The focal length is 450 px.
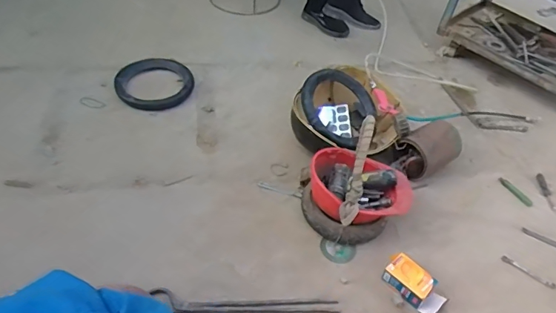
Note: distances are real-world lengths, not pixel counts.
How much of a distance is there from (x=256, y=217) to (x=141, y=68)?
808 millimetres

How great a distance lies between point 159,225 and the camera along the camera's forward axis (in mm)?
1257

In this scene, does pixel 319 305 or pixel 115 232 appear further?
pixel 115 232

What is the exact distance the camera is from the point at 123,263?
48.80 inches

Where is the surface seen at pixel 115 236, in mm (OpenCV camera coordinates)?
(-447, 221, 1234)

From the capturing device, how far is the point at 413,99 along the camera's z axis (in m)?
1.75

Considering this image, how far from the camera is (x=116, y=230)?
4.031 feet

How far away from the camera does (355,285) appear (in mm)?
1127

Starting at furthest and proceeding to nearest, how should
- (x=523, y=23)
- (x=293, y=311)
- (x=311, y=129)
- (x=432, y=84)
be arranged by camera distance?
(x=523, y=23), (x=432, y=84), (x=311, y=129), (x=293, y=311)

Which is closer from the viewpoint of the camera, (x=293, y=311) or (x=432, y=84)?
(x=293, y=311)

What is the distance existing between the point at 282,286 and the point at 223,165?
0.46 m

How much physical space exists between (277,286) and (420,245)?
0.40m

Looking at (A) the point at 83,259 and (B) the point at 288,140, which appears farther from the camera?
(B) the point at 288,140

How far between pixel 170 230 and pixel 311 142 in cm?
49.0

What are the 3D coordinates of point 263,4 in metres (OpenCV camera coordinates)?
(-0.067, -0.709, 2.089)

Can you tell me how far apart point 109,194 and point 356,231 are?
73.1 centimetres

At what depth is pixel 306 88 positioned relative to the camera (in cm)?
135.6

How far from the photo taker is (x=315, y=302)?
109.1 centimetres

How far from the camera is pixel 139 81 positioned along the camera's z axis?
1622 mm

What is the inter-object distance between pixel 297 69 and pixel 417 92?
0.47 metres

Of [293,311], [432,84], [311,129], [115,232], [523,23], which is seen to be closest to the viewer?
[293,311]

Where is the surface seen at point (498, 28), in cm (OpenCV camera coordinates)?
(94.2, -54.6, 191.8)

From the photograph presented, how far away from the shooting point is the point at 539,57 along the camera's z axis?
1.80 metres
